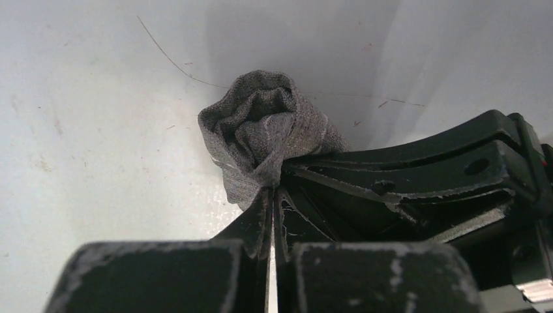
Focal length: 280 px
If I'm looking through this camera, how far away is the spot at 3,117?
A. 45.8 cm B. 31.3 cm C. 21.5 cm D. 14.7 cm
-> D
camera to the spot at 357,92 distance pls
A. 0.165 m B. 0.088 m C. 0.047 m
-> A
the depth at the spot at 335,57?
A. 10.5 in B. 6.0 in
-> B
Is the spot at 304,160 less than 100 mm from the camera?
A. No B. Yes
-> A
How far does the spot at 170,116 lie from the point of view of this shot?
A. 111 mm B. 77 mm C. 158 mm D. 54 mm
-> C
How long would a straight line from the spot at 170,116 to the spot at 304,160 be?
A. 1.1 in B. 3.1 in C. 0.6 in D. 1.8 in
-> B
